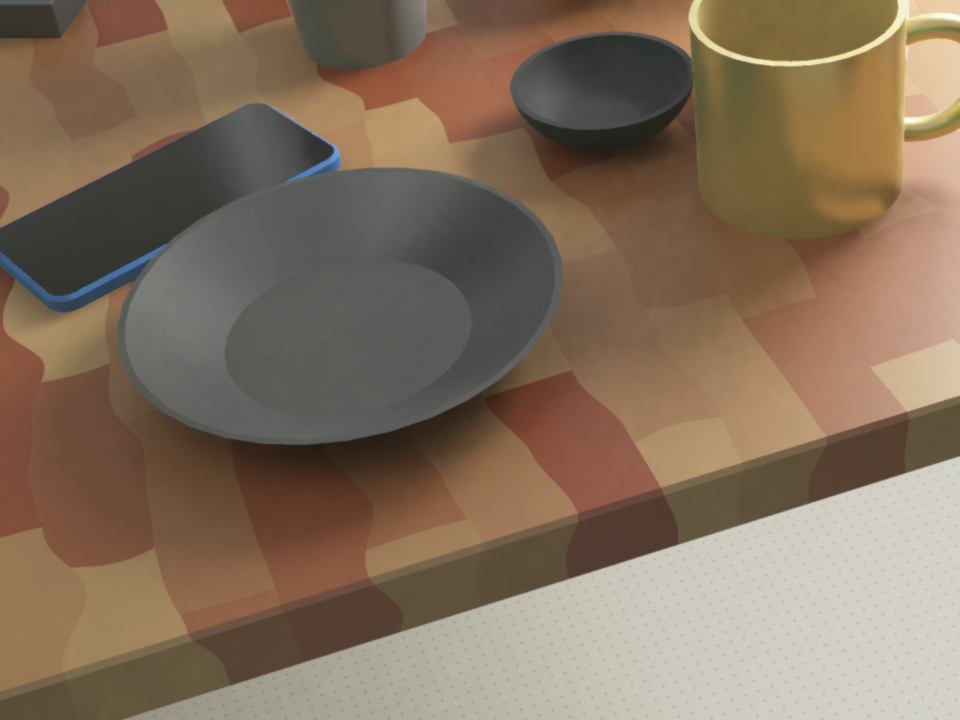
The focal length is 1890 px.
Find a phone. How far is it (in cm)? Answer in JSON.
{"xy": [154, 204], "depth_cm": 82.1}
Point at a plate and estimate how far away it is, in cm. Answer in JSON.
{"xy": [340, 305], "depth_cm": 75.5}
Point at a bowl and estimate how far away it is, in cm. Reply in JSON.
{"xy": [603, 89], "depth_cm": 85.5}
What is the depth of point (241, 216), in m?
0.783
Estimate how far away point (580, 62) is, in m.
0.856
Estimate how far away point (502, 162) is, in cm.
82.8
